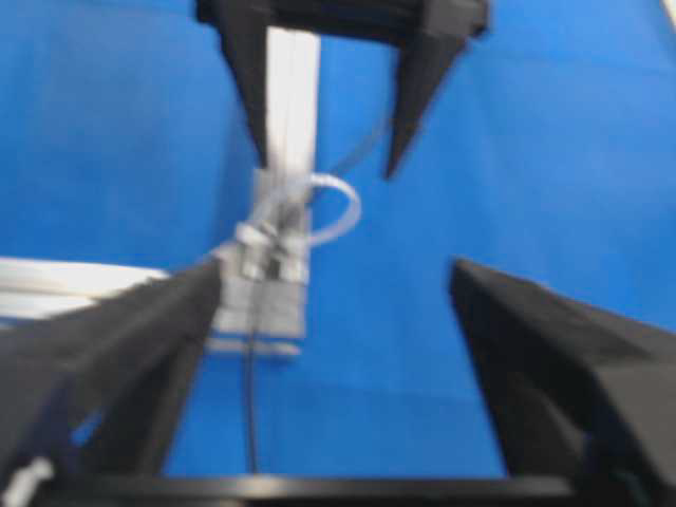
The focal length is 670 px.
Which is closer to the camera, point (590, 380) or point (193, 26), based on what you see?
point (590, 380)

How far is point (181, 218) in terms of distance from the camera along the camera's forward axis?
0.385 m

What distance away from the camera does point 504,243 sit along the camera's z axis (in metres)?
0.409

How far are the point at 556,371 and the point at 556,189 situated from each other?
37.0cm

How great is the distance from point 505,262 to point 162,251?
0.199 m

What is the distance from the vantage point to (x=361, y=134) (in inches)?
17.55

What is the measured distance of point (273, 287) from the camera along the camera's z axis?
333 millimetres

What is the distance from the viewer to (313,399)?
0.331m

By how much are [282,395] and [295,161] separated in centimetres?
13.5

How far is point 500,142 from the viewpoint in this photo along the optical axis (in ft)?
1.516

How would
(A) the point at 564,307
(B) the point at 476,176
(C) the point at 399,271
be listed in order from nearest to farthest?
(A) the point at 564,307 → (C) the point at 399,271 → (B) the point at 476,176

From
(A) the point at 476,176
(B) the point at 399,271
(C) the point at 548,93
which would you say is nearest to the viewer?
(B) the point at 399,271

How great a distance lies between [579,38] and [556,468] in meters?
0.511

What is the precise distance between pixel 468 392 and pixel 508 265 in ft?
0.296

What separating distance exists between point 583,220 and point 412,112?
222 millimetres

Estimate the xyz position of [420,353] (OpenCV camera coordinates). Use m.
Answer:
(0.050, 0.055, 0.355)

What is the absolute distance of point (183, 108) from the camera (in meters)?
0.436

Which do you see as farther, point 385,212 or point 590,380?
point 385,212

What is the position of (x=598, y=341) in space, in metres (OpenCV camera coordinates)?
(0.039, 0.013, 0.095)

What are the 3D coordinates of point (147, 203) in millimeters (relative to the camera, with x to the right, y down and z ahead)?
(-103, -26, 387)

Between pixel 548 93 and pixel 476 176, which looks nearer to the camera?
pixel 476 176

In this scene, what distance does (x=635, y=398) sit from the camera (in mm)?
79

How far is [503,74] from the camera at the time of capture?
50.5 cm
